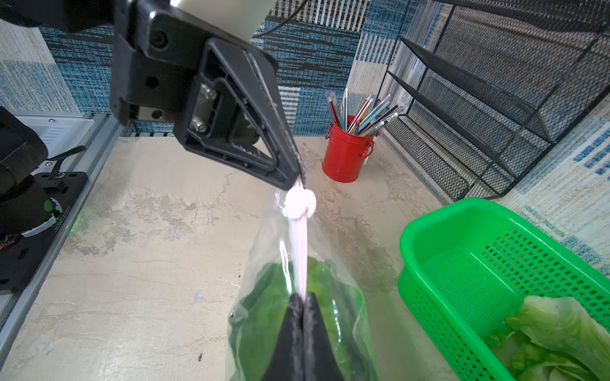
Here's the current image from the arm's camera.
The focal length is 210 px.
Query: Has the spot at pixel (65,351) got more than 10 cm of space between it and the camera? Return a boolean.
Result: True
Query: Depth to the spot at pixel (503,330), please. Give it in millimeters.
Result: Roughly 272 mm
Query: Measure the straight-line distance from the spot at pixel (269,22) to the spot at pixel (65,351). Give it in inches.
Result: Roughly 24.1 in
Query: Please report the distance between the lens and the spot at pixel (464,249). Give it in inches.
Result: Roughly 15.7 in
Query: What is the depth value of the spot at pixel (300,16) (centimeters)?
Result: Roughly 50.5 cm
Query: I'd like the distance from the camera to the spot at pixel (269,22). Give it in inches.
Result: Roughly 19.5 in
